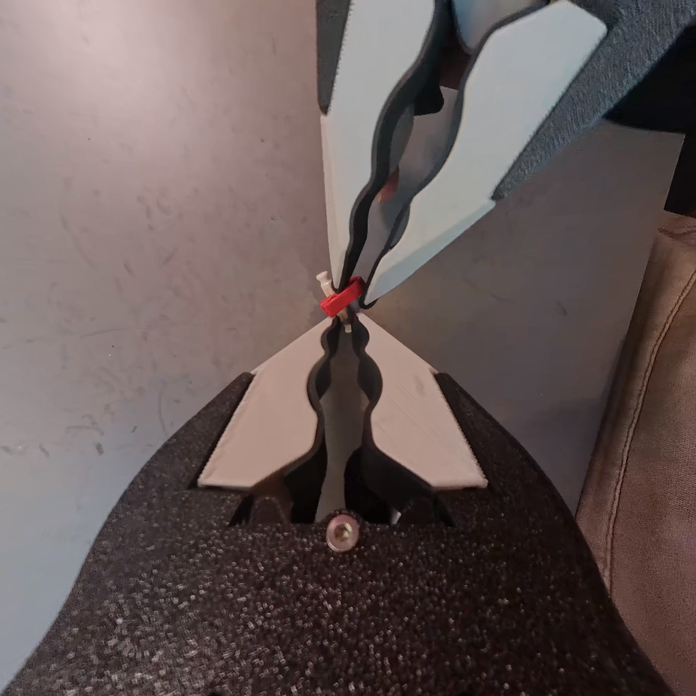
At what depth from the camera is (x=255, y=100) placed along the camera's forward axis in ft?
0.487

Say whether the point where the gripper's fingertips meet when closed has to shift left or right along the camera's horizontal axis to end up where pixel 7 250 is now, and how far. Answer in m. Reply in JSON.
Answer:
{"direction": "left", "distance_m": 0.150}

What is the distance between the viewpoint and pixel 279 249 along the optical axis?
0.151 meters

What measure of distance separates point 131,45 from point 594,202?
0.268 metres

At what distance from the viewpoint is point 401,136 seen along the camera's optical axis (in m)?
0.126

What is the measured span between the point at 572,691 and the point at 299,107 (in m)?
0.212

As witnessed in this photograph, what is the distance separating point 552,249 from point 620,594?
0.186 meters

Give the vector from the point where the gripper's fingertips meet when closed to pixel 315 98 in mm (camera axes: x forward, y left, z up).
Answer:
(1, 17, 117)

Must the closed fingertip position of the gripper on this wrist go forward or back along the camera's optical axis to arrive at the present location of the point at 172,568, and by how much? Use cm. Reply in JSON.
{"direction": "back", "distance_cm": 10.5}

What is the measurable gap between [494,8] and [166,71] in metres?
0.145

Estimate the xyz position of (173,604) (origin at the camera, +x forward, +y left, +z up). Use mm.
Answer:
(43, 26, -38)

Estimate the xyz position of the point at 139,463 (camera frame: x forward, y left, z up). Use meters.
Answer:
(0.138, 0.099, -0.055)

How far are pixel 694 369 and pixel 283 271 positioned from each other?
211 mm

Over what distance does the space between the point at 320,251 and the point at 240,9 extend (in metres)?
0.126

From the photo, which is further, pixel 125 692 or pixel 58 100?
pixel 58 100

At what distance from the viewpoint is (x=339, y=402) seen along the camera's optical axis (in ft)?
0.512

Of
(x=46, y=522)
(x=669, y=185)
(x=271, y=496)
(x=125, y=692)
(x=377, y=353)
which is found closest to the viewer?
(x=125, y=692)

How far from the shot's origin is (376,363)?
100mm

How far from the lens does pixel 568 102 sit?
7.6cm

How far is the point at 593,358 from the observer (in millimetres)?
185

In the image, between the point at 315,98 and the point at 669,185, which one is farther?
the point at 669,185

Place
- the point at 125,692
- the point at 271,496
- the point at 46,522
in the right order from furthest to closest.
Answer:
the point at 46,522, the point at 271,496, the point at 125,692

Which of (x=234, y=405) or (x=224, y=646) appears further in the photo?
(x=234, y=405)

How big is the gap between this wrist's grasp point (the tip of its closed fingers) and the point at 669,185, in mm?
238

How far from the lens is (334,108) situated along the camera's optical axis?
9.5 cm

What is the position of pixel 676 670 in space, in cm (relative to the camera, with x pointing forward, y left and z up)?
(12.4, -14.0, -13.7)

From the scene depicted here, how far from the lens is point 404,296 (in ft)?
0.534
